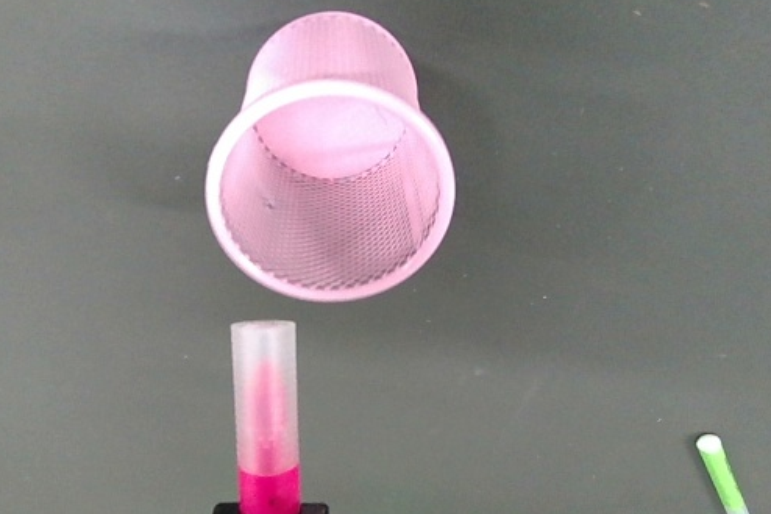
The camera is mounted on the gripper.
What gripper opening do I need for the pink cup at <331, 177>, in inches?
Somewhere near 3.3 inches.

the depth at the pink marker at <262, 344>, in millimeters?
Depth: 141 millimeters.

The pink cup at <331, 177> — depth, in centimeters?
Depth: 31.3 centimeters.

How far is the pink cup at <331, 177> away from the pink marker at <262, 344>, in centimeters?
Looks like 19.3 centimeters.

